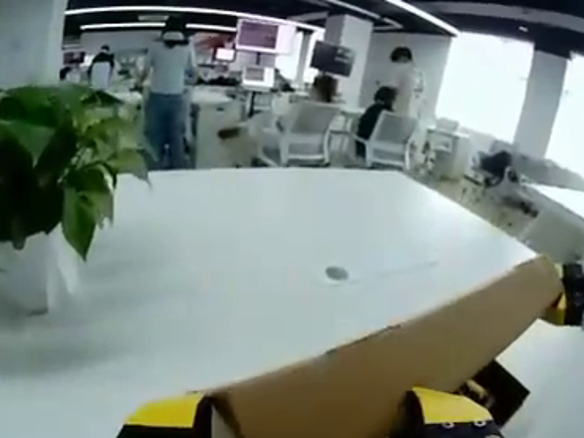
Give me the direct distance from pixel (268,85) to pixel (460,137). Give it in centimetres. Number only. 297.6
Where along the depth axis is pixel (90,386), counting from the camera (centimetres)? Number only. 28.3
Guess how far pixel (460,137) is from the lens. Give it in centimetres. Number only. 448.5
